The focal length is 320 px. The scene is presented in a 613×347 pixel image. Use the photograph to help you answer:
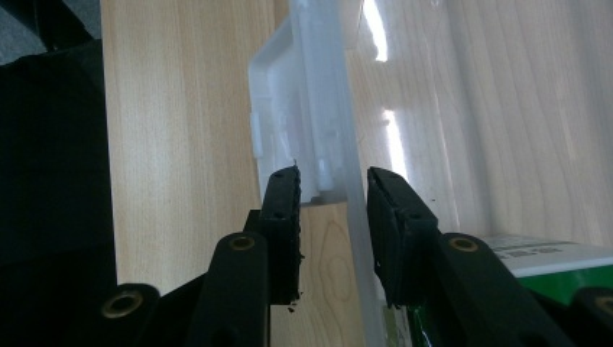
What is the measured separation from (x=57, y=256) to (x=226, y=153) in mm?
138

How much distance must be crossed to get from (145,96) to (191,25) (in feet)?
0.18

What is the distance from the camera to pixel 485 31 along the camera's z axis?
0.19 meters

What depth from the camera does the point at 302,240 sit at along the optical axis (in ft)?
0.59

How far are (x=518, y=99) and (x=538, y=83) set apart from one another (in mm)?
15

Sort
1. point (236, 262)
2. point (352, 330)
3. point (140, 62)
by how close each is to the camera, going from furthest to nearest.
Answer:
point (140, 62) → point (352, 330) → point (236, 262)

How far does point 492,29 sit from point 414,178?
10.2cm

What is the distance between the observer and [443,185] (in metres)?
0.18

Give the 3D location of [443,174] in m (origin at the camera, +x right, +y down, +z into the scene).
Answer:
(0.078, 0.001, 0.178)

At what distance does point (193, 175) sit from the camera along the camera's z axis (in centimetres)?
18.8

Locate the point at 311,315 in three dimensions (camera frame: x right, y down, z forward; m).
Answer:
(0.003, 0.079, 0.174)

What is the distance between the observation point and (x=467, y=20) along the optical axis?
18.8 cm

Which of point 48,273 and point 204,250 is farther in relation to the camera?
point 48,273

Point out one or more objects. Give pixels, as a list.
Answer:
- wall [354, 239]
- white latch [289, 109]

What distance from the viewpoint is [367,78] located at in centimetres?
18.8

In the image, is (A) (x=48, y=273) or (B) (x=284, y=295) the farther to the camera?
(A) (x=48, y=273)

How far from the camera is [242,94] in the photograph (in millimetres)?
192

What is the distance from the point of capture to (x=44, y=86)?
0.25 metres
